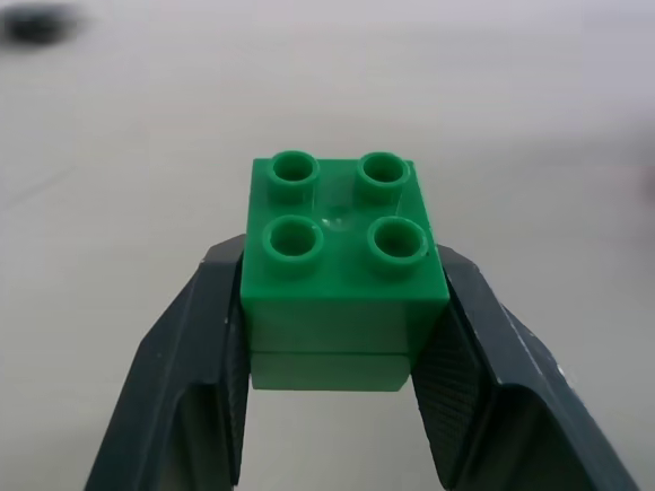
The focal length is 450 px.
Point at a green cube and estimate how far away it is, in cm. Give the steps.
Location: (345, 294)
Edges: (243, 269), (442, 272)
Apparent size = sqrt((442 - 243)^2 + (272 - 269)^2) = 199 px
Physical size: about 3.2 cm
Depth = focal length * physical size / apparent size = 450 * 3.2 / 199 = 7.2 cm
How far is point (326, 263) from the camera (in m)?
0.071
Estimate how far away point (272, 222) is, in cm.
7.2
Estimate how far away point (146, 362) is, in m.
0.060
